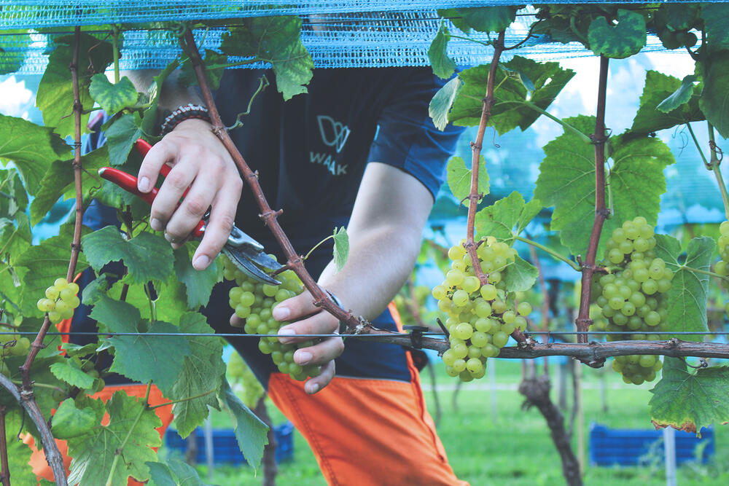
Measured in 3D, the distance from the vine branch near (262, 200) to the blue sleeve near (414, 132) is 476 millimeters.
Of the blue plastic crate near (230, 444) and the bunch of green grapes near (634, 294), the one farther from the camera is the blue plastic crate.
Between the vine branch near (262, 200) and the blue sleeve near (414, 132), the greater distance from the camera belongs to the blue sleeve.
